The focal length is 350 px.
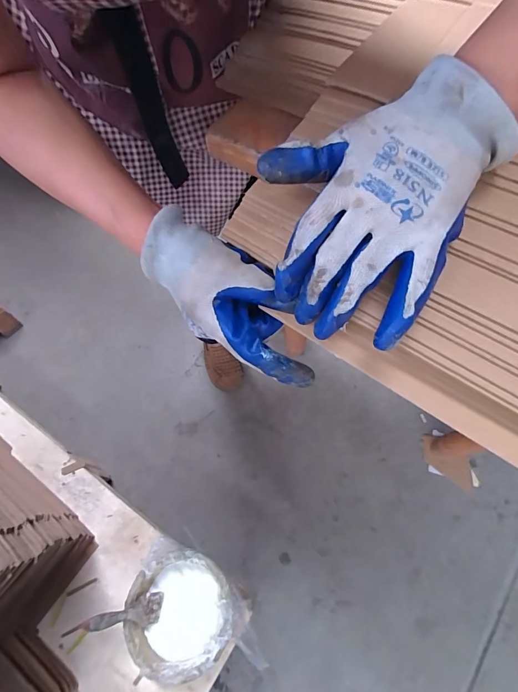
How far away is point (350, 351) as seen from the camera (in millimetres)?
264

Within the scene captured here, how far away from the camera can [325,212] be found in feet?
0.709

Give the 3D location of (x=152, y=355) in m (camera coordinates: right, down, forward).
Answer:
(-0.336, 0.031, 1.102)

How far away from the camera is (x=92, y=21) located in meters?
0.343

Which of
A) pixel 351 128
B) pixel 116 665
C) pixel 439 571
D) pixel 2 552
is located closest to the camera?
pixel 351 128

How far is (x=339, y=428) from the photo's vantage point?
3.237 feet

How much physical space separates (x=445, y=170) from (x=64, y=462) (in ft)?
3.074

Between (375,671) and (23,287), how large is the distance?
59.00 inches

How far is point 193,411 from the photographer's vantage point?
40.42 inches

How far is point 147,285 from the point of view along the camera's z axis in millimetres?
1197

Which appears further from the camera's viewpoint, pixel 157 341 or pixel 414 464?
pixel 157 341

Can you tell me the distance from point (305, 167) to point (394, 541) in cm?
91.6

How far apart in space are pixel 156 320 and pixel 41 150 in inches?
34.45

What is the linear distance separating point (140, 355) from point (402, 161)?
1017mm

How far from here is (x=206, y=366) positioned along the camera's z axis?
41.56 inches

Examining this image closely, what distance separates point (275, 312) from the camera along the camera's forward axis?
11.22 inches

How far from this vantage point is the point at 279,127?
0.352 metres

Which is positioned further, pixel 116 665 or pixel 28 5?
pixel 116 665

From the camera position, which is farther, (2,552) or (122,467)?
(122,467)

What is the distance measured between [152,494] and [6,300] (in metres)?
0.864

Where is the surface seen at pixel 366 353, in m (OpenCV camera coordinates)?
(0.080, 0.006, 0.260)

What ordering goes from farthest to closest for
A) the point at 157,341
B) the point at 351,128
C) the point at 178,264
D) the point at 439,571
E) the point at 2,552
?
1. the point at 157,341
2. the point at 439,571
3. the point at 2,552
4. the point at 178,264
5. the point at 351,128

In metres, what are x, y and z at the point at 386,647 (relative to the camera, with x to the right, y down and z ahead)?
(0.279, 0.660, 0.768)
